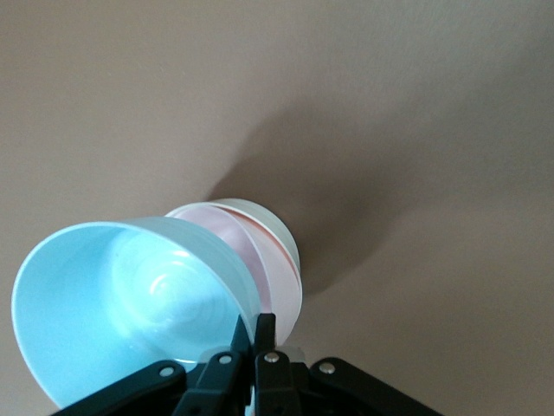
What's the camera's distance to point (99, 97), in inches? 10.2in.
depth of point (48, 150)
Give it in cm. 29.1cm.
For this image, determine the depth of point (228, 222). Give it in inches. 8.8in.
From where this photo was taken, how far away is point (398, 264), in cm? 24.3cm.
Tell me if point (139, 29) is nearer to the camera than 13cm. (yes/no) No.
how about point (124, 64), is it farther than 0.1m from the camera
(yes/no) Yes.
